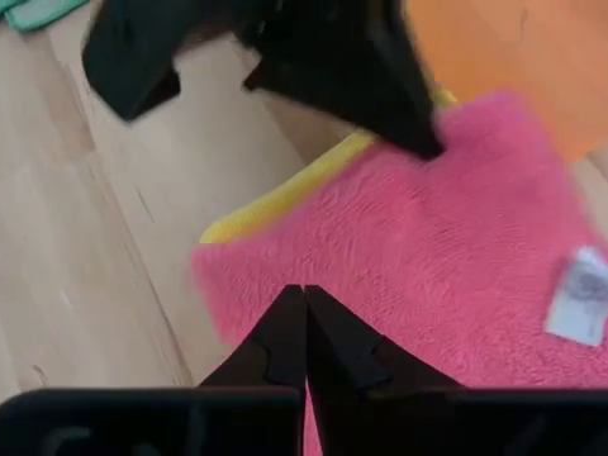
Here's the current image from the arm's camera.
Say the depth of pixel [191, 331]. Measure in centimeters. I'd estimate 22.3 centimeters.
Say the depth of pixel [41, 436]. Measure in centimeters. I'd estimate 3.4 centimeters.
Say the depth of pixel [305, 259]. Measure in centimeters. I'd estimate 19.0 centimeters.
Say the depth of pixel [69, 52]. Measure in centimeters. I'd estimate 27.9 centimeters.
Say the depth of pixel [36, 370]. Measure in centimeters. I'd estimate 21.7 centimeters.
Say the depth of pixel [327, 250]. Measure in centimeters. I'd estimate 19.0 centimeters.
